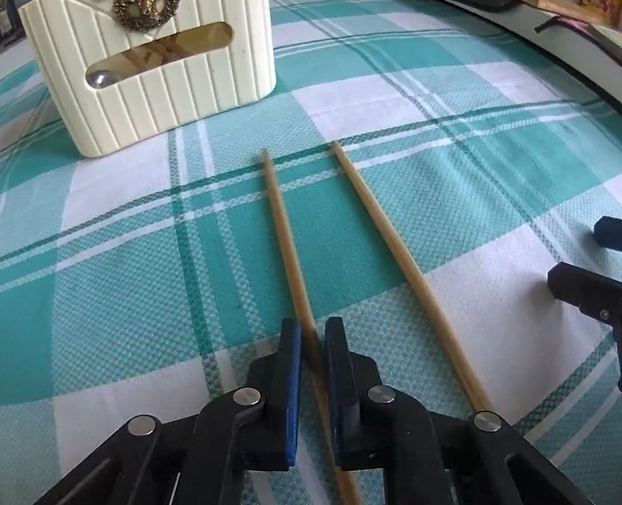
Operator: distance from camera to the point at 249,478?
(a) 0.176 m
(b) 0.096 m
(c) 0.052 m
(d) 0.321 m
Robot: b
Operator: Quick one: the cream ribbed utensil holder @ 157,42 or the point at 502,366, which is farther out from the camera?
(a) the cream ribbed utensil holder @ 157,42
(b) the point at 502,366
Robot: a
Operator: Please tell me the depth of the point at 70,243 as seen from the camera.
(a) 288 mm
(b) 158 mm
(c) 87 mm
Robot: b
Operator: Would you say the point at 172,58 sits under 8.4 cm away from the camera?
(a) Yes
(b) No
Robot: b
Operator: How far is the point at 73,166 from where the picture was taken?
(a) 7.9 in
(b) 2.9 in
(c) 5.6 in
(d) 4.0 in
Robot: a
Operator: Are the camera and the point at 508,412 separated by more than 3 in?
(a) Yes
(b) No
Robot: a
